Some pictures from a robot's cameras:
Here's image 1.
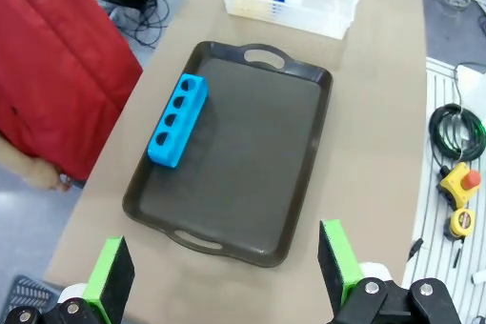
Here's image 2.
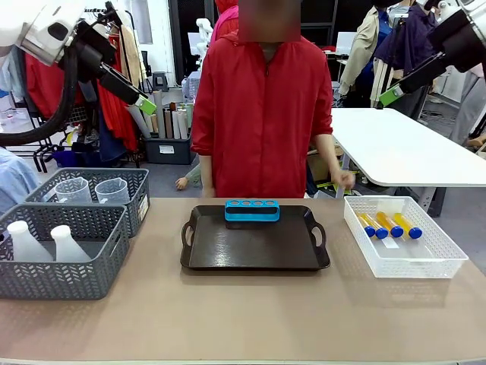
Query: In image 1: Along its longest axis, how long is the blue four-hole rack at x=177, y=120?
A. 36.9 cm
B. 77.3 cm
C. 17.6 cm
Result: C. 17.6 cm
